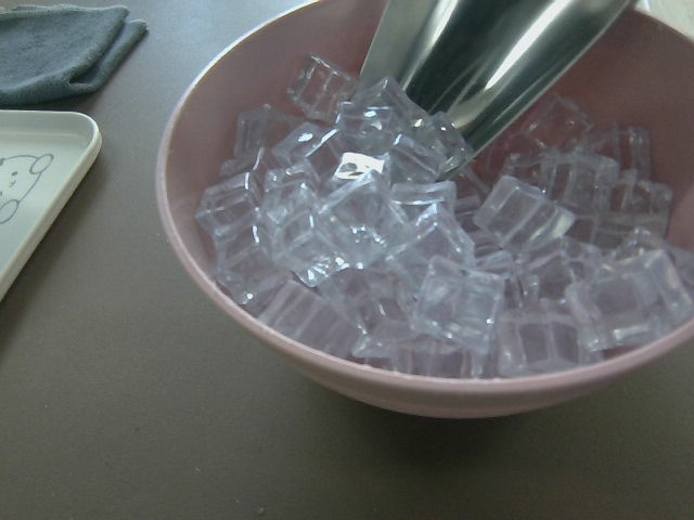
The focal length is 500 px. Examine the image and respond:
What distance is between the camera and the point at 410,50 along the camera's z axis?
222mm

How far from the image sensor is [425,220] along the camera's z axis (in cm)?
18.1

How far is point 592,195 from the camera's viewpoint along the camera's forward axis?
0.636ft

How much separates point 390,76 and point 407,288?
0.112 m

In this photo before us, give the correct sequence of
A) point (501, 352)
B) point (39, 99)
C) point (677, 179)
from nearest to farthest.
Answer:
1. point (501, 352)
2. point (677, 179)
3. point (39, 99)

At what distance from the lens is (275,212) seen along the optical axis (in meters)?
0.187

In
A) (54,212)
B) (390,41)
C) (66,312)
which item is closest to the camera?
(390,41)

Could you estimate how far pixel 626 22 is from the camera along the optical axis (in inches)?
8.01

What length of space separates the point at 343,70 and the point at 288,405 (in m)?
0.153

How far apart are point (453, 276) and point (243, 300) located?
0.069 meters

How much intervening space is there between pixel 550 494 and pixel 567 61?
0.168 meters

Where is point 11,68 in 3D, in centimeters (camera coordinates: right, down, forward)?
(-26.4, -15.3, 39.3)

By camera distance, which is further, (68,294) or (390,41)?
(68,294)

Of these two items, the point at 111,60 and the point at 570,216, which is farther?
the point at 111,60

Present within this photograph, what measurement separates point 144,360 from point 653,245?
0.213 meters

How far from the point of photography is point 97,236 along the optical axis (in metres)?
0.285

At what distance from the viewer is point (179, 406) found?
0.726ft

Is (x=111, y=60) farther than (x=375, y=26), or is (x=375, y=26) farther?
(x=111, y=60)

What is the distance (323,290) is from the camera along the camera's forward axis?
16.3 cm

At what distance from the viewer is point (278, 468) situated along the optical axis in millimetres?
202

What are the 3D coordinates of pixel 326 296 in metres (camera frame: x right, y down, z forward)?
(-0.007, 0.011, 0.161)

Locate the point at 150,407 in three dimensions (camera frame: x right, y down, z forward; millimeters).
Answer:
(-87, 64, 222)

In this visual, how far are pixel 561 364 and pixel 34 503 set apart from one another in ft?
0.682
